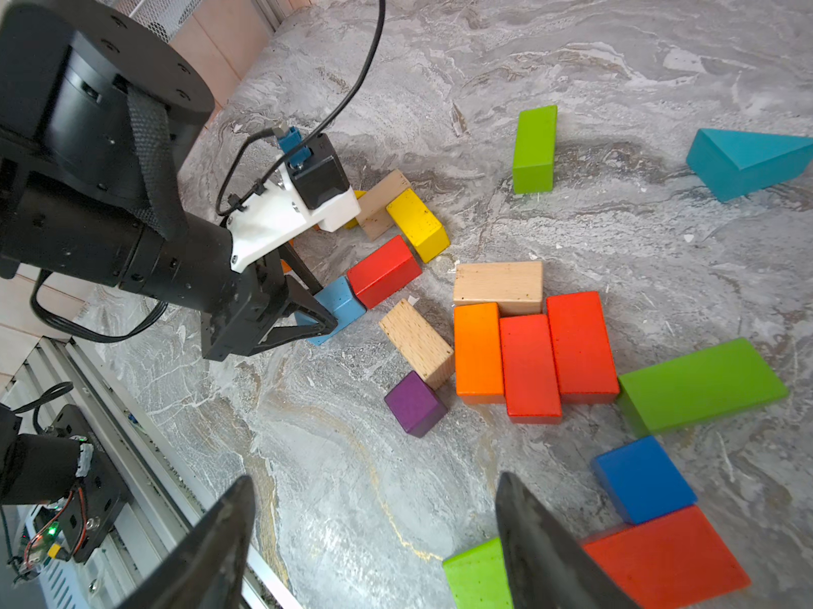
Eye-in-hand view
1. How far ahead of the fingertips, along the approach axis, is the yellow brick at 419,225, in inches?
9.0 inches
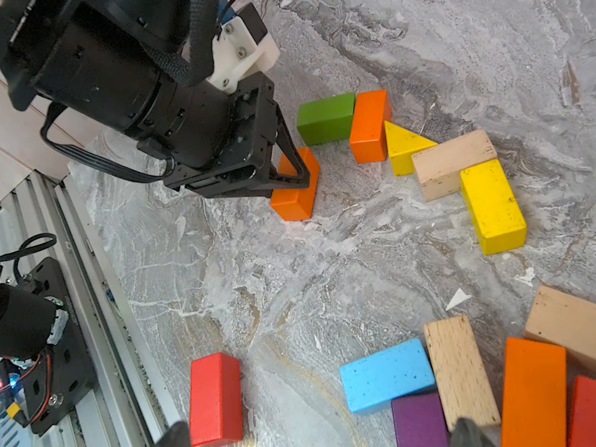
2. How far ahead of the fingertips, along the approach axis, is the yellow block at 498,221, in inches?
6.7 inches
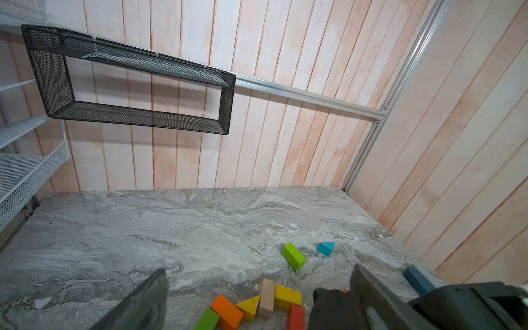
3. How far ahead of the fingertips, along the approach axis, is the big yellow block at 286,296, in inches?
6.7 inches
